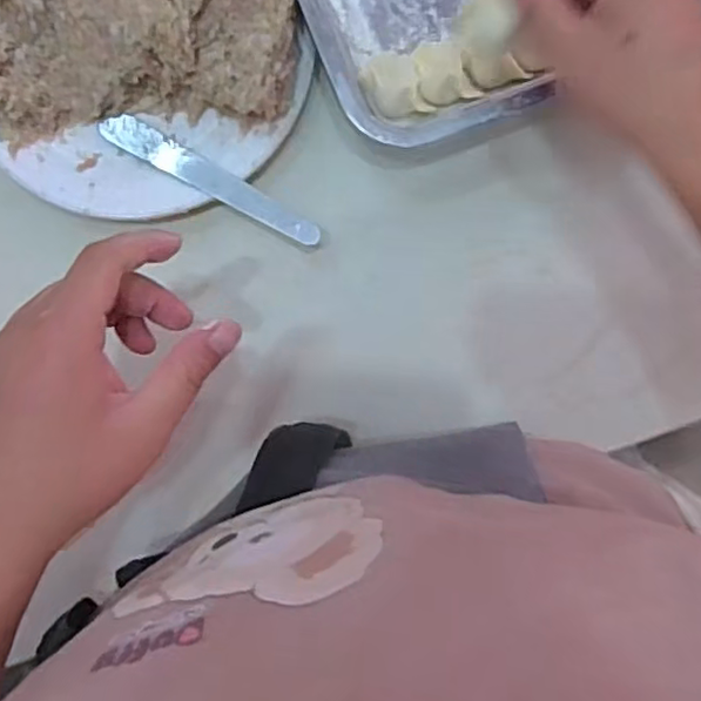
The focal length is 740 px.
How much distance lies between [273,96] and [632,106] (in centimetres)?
19.5

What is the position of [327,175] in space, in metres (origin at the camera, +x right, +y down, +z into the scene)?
(-0.017, -0.113, 0.453)

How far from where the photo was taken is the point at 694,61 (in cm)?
30.4

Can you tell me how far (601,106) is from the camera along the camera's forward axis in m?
0.32

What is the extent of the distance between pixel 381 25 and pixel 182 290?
8.37 inches

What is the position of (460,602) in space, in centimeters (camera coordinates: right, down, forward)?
(2.6, 6.0, 21.5)

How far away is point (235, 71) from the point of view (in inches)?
16.02

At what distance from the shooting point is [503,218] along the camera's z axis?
46.6 cm

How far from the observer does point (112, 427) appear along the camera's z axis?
28.0 centimetres

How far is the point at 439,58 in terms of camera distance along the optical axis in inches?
17.04

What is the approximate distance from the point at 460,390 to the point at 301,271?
0.12 metres

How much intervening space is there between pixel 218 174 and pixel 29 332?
0.638 ft

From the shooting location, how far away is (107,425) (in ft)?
0.92

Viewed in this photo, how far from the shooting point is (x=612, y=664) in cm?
19.7

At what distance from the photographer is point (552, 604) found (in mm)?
209

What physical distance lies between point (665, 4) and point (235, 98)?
227mm

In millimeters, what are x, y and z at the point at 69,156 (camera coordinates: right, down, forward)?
(-178, -123, 435)

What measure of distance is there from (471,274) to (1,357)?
0.28m
